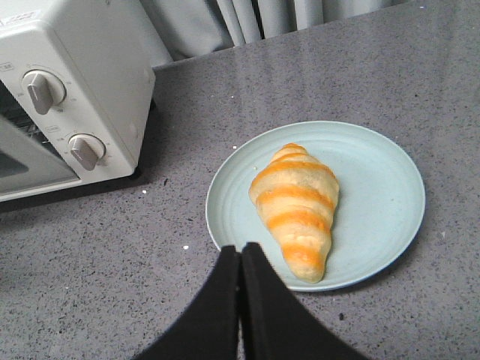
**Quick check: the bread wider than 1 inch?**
Yes

